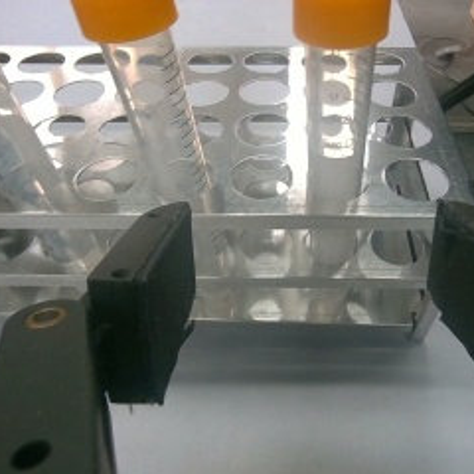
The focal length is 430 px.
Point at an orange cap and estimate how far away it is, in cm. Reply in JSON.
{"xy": [336, 24], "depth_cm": 8.8}
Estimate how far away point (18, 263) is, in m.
0.141
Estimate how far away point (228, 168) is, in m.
0.134
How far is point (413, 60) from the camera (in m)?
0.177
